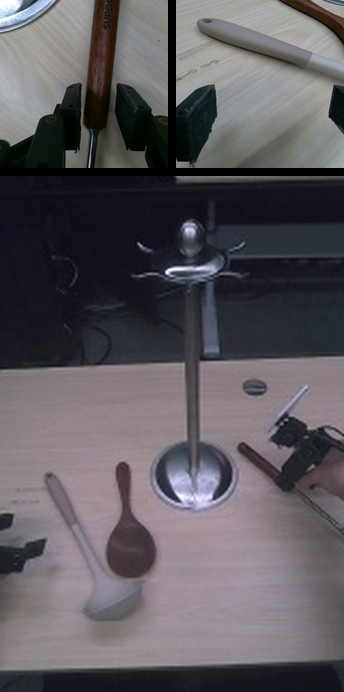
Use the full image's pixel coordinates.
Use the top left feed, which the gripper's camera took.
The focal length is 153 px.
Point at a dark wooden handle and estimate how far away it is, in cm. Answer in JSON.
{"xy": [103, 52], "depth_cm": 9.0}
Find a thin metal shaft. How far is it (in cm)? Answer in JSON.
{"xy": [92, 147], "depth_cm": 9.2}
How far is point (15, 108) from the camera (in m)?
0.122
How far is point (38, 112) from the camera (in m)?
0.122
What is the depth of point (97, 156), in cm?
12.3
